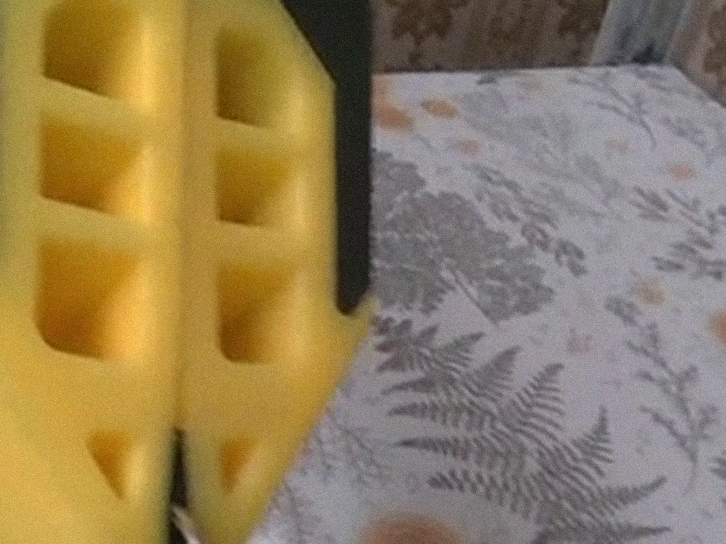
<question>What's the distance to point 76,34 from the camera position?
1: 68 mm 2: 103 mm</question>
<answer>2</answer>
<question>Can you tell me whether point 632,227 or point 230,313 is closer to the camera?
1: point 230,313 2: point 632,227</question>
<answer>1</answer>
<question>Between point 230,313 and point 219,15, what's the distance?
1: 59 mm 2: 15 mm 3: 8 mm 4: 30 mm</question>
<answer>4</answer>
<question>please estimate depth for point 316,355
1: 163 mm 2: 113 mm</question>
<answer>2</answer>
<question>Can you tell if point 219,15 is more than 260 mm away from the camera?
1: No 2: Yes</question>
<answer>1</answer>
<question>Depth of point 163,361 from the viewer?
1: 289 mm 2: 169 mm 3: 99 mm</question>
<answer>3</answer>
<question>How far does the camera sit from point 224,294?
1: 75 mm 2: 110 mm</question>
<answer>2</answer>
